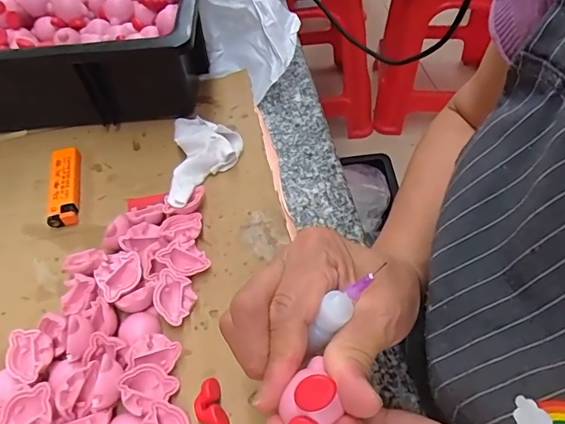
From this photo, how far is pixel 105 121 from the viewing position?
453mm

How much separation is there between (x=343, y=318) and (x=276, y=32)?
34.5 cm

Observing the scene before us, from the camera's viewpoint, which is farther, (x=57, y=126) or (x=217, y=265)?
(x=57, y=126)

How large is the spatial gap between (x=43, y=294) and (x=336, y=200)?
0.239 meters

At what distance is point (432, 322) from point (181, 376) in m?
0.166

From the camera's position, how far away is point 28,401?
27.0 cm

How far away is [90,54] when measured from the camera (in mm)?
368

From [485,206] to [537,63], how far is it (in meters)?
0.072

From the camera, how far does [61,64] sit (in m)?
0.374

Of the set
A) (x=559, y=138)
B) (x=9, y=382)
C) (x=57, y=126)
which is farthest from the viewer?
(x=57, y=126)

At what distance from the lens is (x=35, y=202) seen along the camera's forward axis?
40.0cm

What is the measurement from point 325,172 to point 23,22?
1.169 feet

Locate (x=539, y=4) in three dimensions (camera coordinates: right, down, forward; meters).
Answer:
(0.141, -0.114, 0.242)

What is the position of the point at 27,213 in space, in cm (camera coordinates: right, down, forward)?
(-21.8, 0.1, 39.2)

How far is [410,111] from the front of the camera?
1.428 metres

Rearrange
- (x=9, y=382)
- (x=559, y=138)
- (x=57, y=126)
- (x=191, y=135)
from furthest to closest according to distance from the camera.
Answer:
(x=57, y=126), (x=191, y=135), (x=9, y=382), (x=559, y=138)

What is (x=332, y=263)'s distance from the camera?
0.224 m

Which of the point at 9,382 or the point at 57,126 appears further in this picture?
the point at 57,126

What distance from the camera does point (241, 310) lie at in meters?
0.208

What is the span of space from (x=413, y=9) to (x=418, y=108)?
0.966ft

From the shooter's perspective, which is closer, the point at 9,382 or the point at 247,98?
the point at 9,382

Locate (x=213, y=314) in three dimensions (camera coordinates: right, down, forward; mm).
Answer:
(-49, 73, 326)

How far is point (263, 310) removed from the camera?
8.16 inches
